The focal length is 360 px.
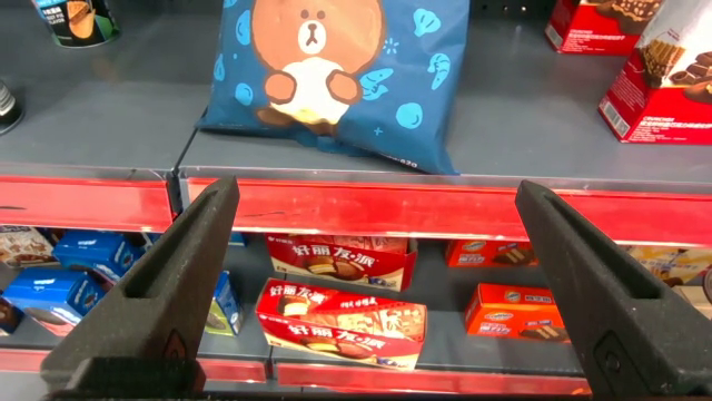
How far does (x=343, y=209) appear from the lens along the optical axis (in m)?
0.253

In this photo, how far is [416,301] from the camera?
2.025 feet

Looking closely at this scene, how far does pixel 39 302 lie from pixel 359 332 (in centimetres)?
42.9

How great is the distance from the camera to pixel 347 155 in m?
0.260

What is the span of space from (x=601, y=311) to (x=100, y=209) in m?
0.303

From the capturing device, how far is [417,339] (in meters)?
0.467

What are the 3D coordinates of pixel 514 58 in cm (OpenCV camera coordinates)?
(16.0, -14.3, 36.6)

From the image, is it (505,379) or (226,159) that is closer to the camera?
(226,159)

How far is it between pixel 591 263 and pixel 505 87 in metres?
0.283

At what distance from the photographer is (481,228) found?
0.843 feet

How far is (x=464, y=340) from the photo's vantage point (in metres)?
0.574

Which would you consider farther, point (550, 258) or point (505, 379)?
point (505, 379)

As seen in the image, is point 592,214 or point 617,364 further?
point 592,214

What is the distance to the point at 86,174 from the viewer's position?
0.259 meters

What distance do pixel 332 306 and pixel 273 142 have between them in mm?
290

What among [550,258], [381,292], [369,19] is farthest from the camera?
[381,292]

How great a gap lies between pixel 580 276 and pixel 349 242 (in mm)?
476

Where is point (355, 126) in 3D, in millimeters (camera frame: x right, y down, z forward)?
(0, -44, 221)

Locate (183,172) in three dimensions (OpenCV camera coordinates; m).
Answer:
(-0.122, -0.020, 0.257)

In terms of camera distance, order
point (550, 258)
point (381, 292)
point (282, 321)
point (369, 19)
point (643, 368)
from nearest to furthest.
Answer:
point (643, 368), point (550, 258), point (369, 19), point (282, 321), point (381, 292)

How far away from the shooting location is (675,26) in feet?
0.752

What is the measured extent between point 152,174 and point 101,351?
221 millimetres

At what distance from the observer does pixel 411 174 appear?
24.5cm
